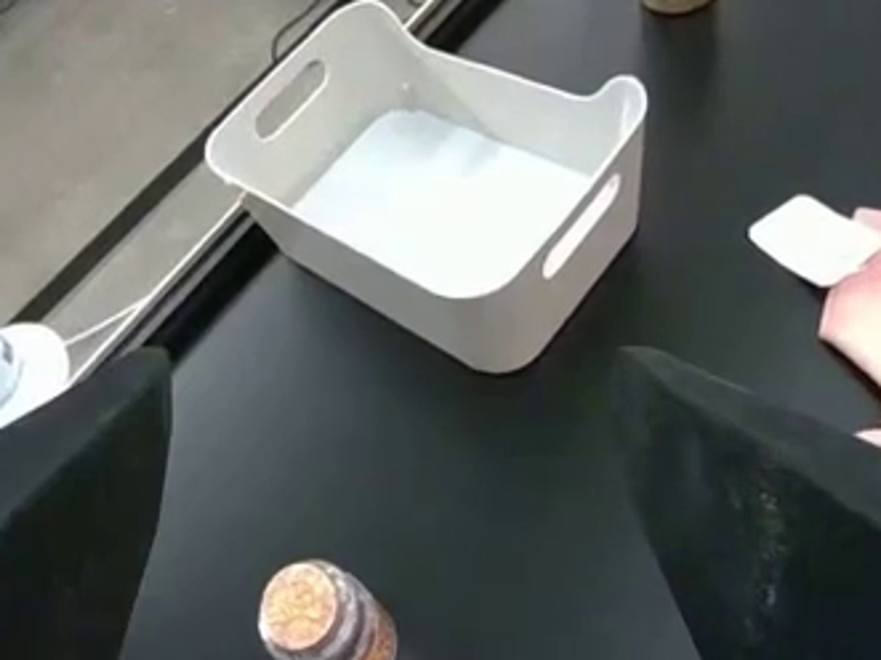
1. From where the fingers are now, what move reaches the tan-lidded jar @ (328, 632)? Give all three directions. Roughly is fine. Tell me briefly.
Roughly 0.01 m left, 0.19 m down and 0.14 m forward.
